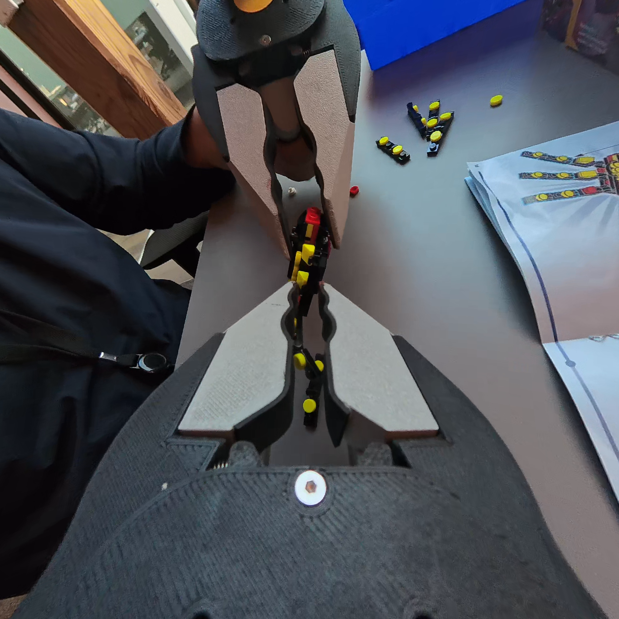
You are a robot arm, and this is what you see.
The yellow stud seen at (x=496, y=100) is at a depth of 8.1 inches.
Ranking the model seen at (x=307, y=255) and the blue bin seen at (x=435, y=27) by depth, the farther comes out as the blue bin.
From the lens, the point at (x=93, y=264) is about 11.0 inches away.
